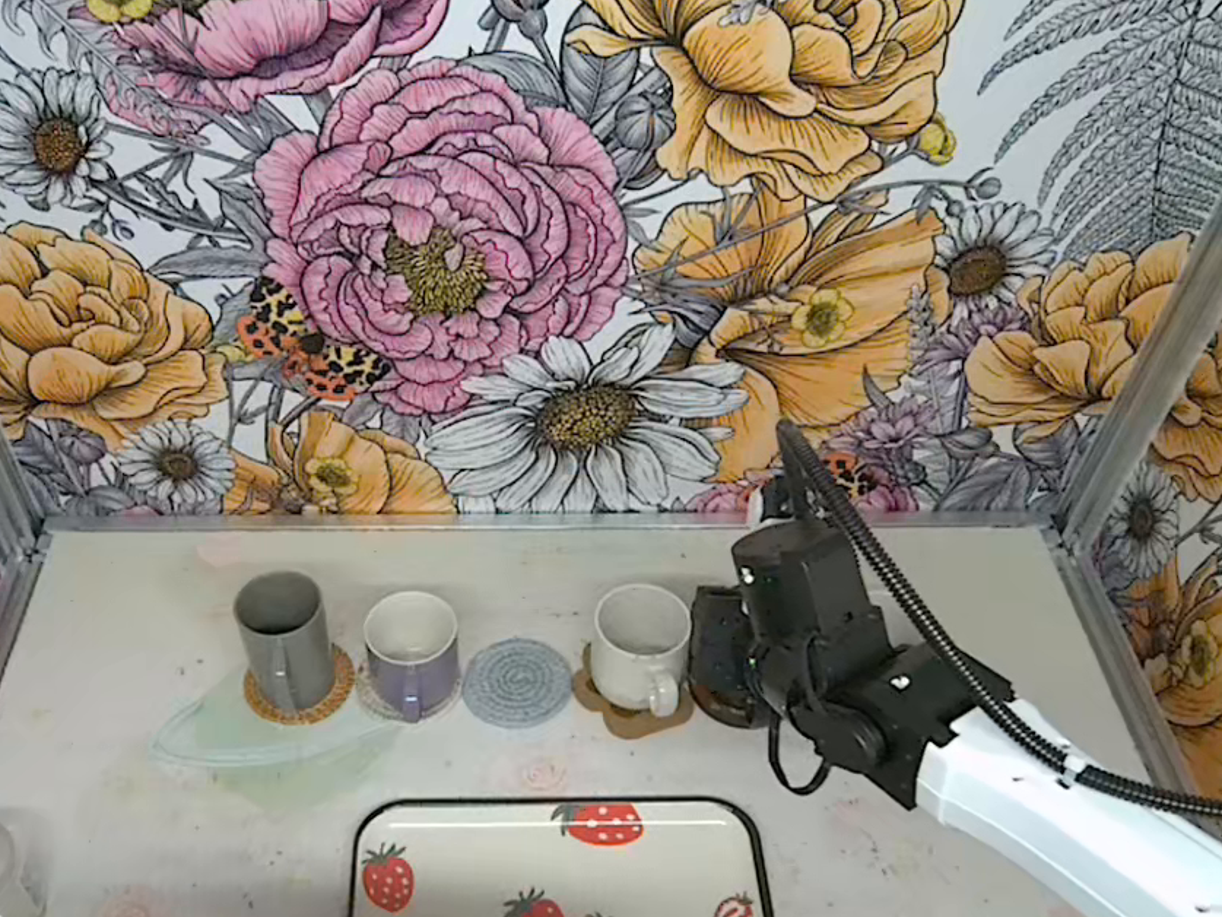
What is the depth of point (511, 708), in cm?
107.6
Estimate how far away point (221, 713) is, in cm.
108.5
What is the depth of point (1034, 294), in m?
1.079
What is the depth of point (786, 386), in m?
1.160
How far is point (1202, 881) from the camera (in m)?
0.478
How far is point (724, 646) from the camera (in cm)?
75.1
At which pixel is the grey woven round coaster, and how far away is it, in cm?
(517, 681), 110.2 cm
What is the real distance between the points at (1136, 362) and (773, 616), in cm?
73.9
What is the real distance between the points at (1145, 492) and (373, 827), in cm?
87.7
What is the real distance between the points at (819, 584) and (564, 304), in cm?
56.3
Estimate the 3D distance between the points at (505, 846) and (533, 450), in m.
0.456
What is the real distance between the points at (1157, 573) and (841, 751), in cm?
75.9
